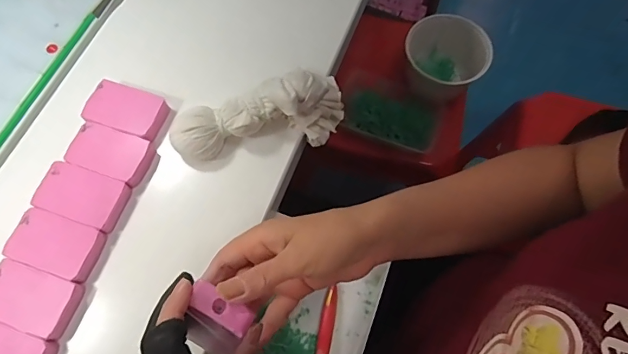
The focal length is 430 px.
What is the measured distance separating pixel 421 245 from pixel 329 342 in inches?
6.98

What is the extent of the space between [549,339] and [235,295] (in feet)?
0.58

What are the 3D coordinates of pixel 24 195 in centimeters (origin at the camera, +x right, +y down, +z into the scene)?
(-25.5, 1.7, 37.8)

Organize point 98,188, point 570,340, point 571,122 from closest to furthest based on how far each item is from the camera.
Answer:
point 570,340 → point 98,188 → point 571,122

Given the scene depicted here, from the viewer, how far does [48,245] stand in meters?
0.36

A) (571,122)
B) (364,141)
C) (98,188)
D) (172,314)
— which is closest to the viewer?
(172,314)

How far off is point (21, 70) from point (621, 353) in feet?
1.73

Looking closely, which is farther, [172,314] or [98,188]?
[98,188]

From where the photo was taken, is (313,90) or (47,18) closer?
(313,90)

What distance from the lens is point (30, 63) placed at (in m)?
0.44

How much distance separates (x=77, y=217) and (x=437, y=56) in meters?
0.63

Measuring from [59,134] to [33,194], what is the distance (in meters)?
0.06

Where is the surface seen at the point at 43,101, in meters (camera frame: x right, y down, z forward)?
(-0.268, -0.074, 0.426)

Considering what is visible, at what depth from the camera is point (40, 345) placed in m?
0.34

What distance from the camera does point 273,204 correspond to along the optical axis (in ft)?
1.45

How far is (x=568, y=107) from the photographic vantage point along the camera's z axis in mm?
757

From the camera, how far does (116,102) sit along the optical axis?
0.41m

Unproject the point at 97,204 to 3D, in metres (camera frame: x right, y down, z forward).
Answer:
(-0.190, 0.024, 0.378)

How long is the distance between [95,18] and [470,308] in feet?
1.57

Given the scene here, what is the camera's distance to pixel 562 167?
337mm

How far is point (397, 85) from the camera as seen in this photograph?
2.421ft

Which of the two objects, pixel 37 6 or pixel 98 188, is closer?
pixel 98 188

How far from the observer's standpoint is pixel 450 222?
324 millimetres
